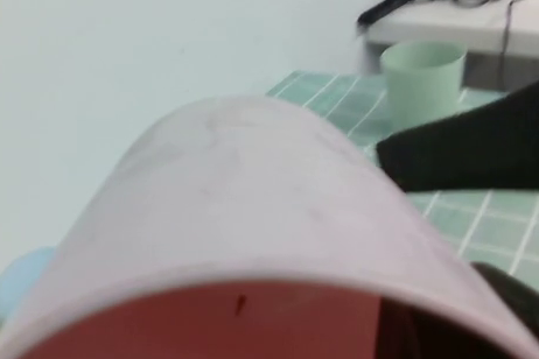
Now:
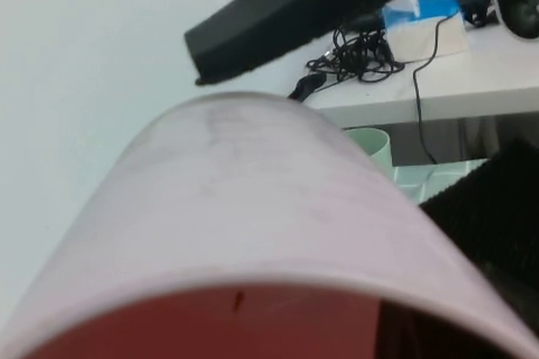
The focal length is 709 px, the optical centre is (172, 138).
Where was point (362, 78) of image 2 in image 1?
[457, 0]
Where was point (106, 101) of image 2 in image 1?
out of view
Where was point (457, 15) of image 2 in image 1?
out of view
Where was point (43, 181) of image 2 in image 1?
[129, 23]
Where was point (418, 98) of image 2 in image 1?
[507, 29]
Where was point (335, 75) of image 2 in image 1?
out of view
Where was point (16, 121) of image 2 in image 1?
out of view
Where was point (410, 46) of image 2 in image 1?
out of view
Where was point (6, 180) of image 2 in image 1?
[96, 13]
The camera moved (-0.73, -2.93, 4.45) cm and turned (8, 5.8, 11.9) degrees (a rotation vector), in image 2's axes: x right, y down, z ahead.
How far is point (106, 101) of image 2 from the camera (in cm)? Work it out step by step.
Same point in image 1: out of view, so can't triangulate
Depth ≈ 58.0 cm
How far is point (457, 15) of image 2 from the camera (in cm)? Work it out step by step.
Same point in image 1: out of view, so can't triangulate
Depth ≈ 94.4 cm
